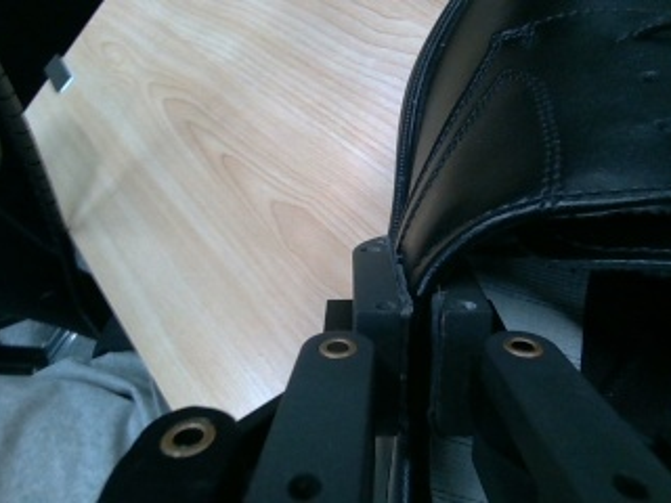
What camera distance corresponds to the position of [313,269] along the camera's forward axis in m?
0.243

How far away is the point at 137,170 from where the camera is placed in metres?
0.341

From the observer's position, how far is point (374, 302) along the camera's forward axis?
83 mm

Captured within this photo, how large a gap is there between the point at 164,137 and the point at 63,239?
0.121 m

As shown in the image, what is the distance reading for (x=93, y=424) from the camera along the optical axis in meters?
0.278

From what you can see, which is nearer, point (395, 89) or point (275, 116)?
point (395, 89)

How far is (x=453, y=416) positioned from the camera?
0.268 feet

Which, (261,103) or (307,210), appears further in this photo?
(261,103)

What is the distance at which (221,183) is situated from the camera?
0.968 feet

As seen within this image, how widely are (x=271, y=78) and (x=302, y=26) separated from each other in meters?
0.040

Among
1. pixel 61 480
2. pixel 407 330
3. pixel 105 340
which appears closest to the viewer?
pixel 407 330

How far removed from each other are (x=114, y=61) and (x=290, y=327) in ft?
0.999

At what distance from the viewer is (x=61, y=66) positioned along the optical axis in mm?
439

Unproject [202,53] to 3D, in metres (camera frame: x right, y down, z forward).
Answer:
(-0.098, -0.146, 0.342)

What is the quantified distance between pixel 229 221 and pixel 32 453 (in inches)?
6.27

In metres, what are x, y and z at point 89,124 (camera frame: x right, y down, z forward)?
(-0.204, -0.105, 0.390)

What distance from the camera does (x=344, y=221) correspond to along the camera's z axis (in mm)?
242

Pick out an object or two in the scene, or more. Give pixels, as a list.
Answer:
- black shoe [594,135]
